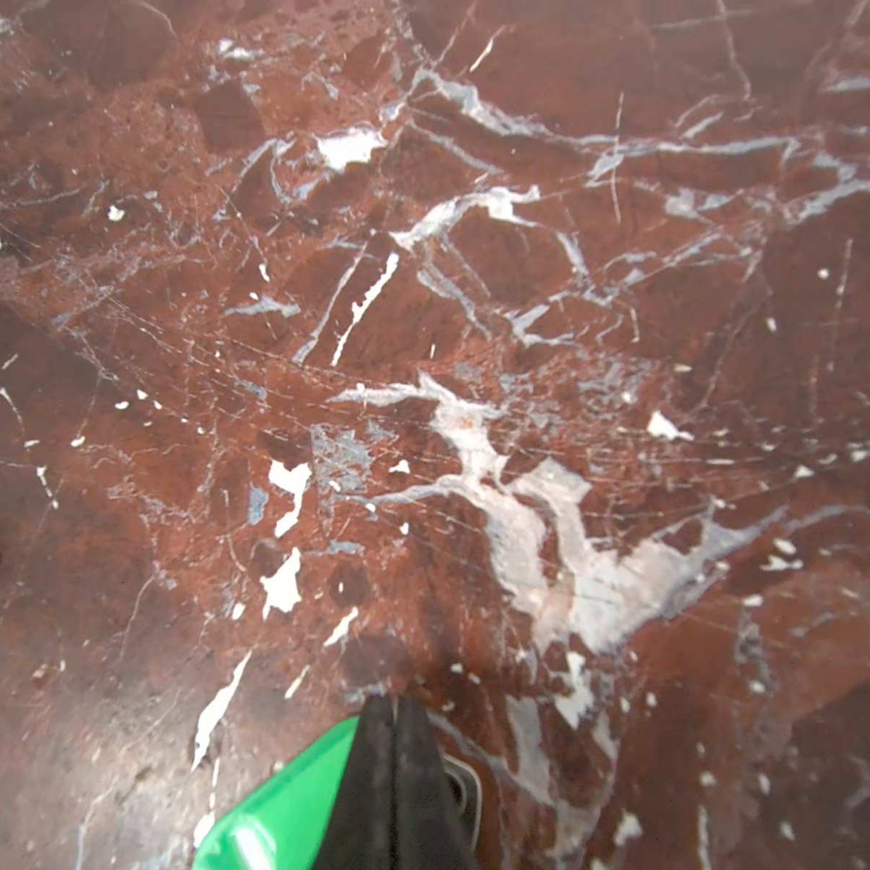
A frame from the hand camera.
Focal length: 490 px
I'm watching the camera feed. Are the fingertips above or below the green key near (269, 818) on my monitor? The fingertips appear above the green key near (269, 818) in the 2D image.
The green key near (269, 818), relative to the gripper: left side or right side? Left, no doubt.
